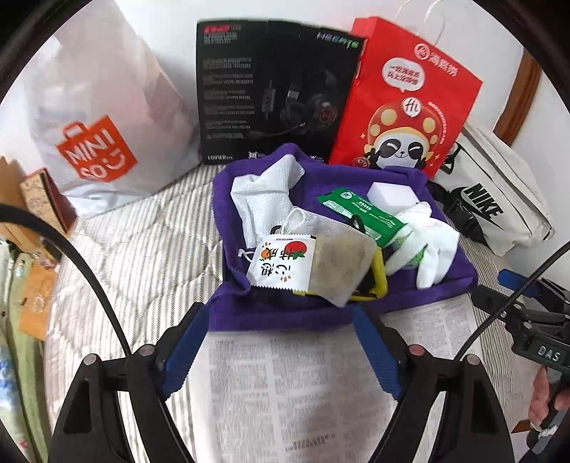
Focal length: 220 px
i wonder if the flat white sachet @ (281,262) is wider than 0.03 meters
Yes.
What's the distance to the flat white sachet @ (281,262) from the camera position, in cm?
21.5 centimeters.
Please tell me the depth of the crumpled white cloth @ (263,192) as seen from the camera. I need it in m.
0.234 meters.
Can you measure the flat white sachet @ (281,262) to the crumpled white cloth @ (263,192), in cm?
7.9 centimeters.
